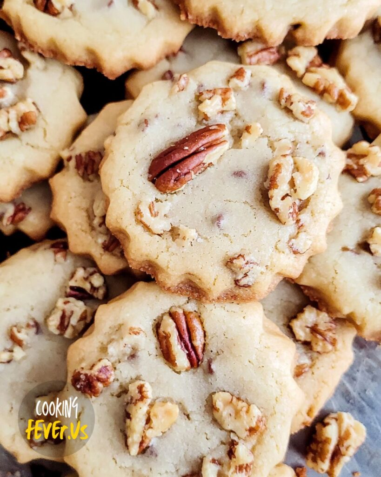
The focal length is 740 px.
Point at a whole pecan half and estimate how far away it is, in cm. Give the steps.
Location: (187, 157)
Endpoints: (154, 183), (226, 128)
Size in the image = √((226 − 154)² + (183 − 128)²) = 91 px
Real size ≈ 2.8 cm
Depth = focal length × real size ÷ size in the image = 740 × 2.8 ÷ 91 = 22.8 cm
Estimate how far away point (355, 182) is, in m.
0.250
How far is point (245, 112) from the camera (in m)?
0.242
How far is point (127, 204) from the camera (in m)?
0.232
